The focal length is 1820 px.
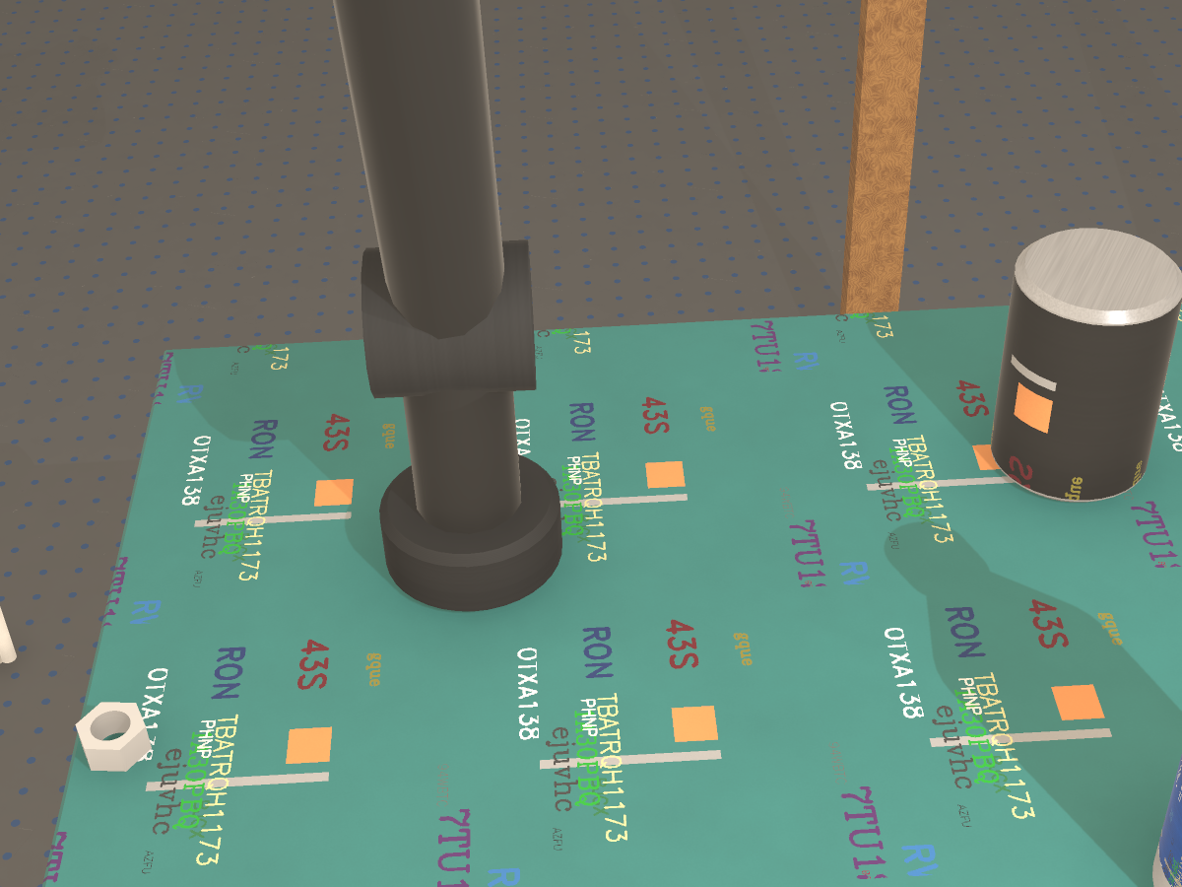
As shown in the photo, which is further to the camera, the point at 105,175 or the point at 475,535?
the point at 105,175

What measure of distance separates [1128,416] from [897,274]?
124.5 cm

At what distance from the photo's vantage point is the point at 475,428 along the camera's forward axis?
765mm

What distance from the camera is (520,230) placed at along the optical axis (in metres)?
2.499

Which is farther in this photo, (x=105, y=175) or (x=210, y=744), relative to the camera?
(x=105, y=175)

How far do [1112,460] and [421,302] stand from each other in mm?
337

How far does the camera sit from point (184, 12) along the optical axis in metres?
3.051

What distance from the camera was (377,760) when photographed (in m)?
0.748

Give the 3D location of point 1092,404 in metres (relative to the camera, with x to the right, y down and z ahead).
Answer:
(0.225, -0.017, 0.814)

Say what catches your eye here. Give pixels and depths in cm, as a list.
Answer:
- nut (107,725): 76.0 cm

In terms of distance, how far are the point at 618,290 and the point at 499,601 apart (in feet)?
5.241

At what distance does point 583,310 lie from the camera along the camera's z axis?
2346 mm

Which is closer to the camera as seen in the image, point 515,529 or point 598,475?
point 515,529

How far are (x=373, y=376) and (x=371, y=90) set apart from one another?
0.157 meters

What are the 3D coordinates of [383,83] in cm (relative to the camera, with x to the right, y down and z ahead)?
(-6.9, -12.0, 60.4)

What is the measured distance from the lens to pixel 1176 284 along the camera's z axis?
801 millimetres

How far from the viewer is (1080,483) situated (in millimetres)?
844

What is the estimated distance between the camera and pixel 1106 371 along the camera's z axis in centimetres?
80.2
